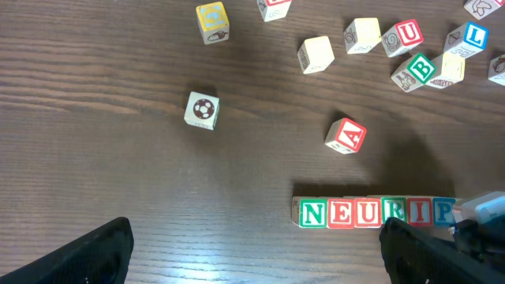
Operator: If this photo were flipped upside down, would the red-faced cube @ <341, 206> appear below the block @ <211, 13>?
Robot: No.
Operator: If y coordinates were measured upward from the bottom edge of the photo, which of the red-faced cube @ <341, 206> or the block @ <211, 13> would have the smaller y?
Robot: The red-faced cube.
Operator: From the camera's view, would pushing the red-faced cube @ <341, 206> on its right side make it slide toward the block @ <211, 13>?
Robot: Yes.
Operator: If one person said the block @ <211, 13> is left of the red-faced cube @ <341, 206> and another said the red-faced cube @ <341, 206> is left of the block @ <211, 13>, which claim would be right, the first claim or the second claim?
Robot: The first claim.
